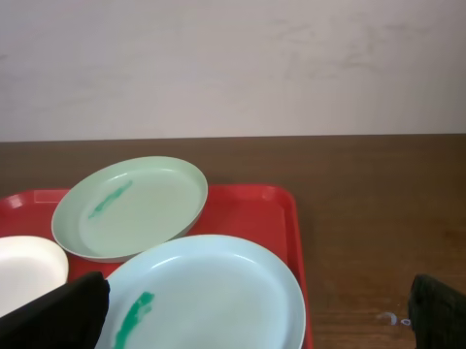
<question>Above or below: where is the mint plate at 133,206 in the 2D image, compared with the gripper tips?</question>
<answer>Above.</answer>
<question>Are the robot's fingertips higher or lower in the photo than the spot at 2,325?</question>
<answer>Higher.</answer>
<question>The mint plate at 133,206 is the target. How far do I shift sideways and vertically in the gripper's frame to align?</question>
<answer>Left: 6.5 inches, down: 5.6 inches.</answer>
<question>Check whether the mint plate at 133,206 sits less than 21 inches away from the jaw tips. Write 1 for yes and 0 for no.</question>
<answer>1</answer>
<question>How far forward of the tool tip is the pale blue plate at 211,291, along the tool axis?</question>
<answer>5.9 inches.</answer>
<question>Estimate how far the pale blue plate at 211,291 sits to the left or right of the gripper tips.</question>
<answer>Left: 1.7 inches.</answer>
